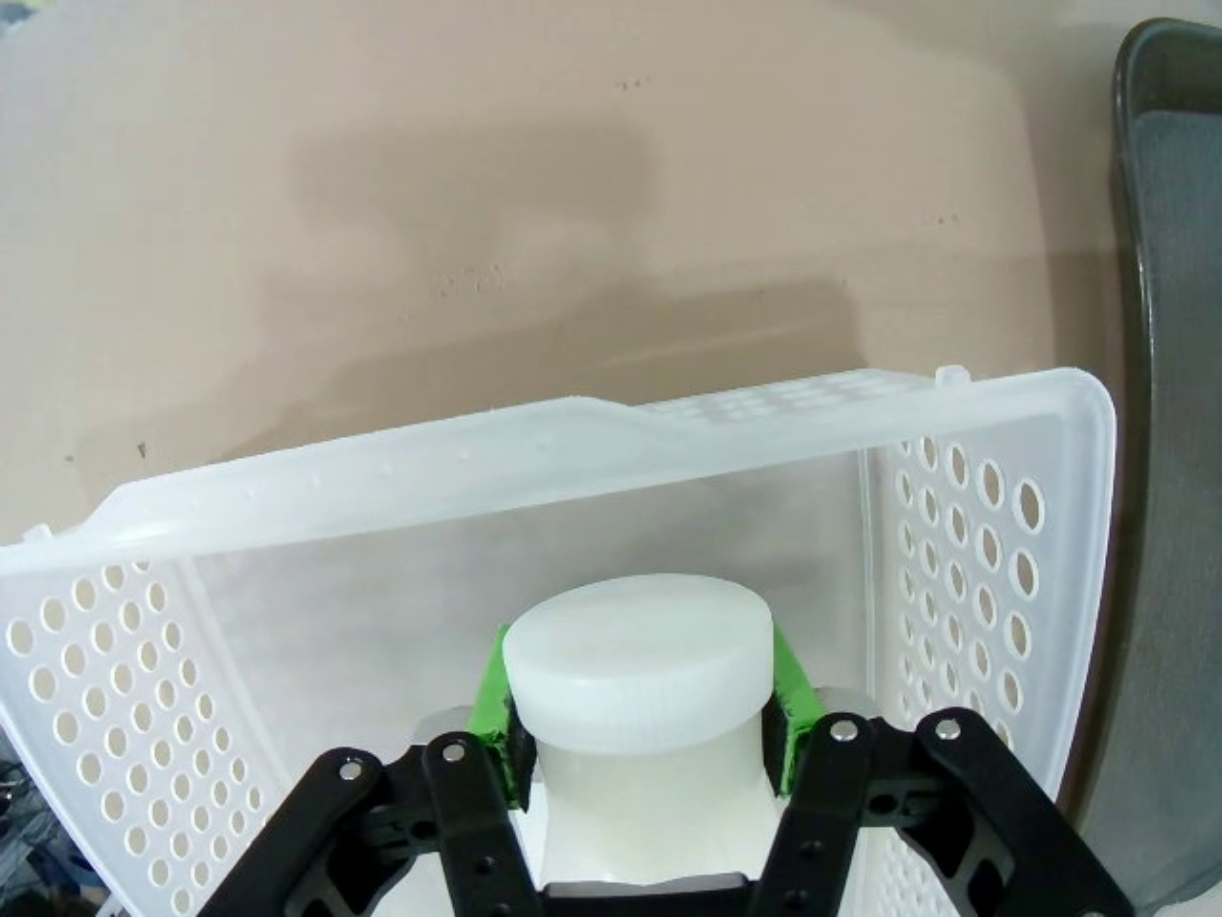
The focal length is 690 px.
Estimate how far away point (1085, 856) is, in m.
0.065
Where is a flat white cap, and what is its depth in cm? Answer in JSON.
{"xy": [644, 661], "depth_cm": 11.6}
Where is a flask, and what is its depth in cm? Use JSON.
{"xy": [644, 767], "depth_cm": 11.2}
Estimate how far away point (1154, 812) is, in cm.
19.5
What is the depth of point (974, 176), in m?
0.135
